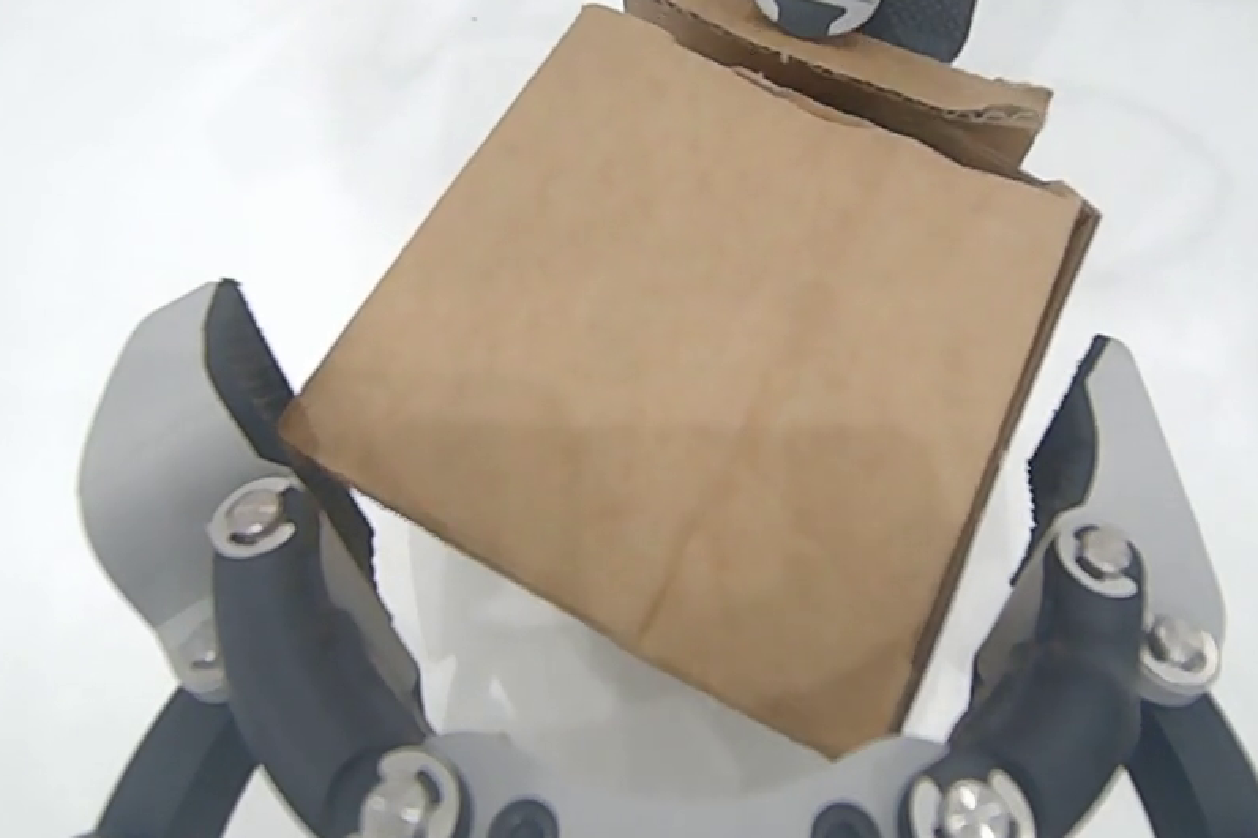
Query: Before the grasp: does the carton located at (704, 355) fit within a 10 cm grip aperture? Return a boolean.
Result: true
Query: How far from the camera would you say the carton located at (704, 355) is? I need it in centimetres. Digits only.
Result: 9.7
